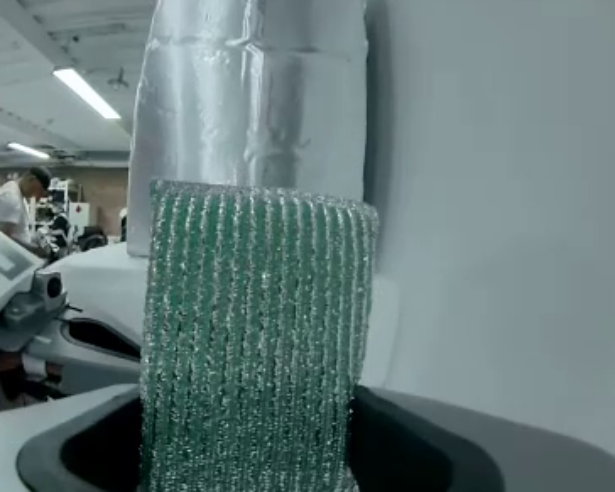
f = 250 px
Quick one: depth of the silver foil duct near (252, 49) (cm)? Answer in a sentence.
The camera is separated from the silver foil duct near (252, 49) by 34.4 centimetres.
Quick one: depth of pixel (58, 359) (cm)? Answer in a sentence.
The camera is separated from pixel (58, 359) by 10.2 centimetres.
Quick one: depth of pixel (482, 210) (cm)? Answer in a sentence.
The camera is separated from pixel (482, 210) by 28.5 centimetres.
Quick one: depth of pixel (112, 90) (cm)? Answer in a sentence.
The camera is separated from pixel (112, 90) by 206.2 centimetres.
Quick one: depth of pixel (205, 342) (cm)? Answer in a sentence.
The camera is separated from pixel (205, 342) by 7.4 centimetres.
